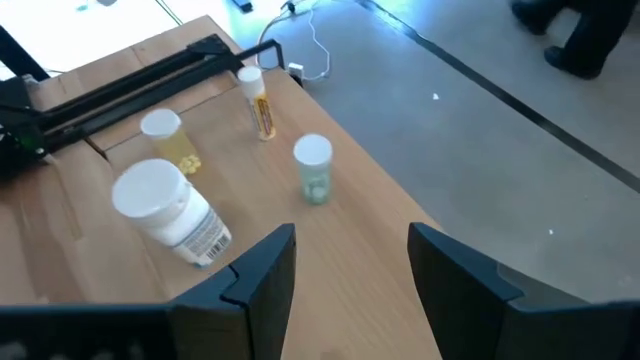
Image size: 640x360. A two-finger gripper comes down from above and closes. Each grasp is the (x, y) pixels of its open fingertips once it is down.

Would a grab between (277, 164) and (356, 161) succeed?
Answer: Yes

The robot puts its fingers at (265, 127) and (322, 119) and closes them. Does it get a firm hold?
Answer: No

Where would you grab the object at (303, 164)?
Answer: [[284, 177], [347, 169]]

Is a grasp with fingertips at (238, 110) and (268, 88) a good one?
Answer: Yes

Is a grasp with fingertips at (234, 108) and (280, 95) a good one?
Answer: Yes

